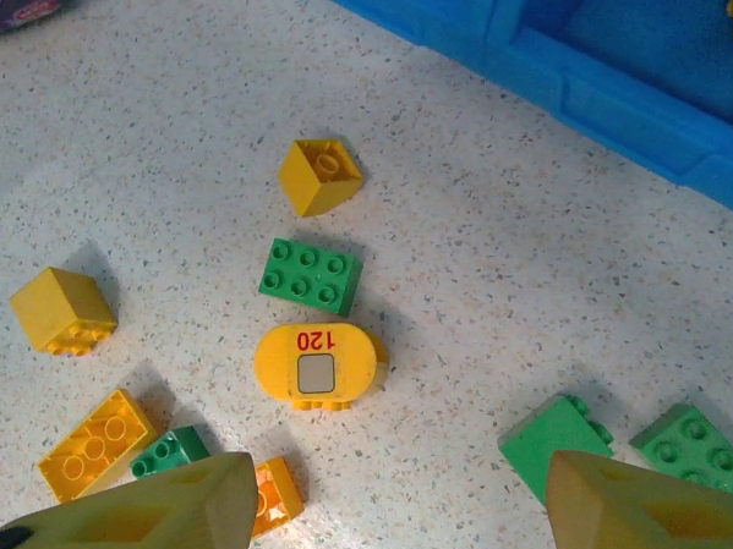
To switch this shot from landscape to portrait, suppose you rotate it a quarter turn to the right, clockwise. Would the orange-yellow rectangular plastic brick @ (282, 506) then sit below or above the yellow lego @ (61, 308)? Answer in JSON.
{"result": "below"}
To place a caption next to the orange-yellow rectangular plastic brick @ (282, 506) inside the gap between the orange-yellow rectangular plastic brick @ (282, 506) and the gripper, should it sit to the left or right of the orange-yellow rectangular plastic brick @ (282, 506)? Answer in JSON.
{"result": "right"}
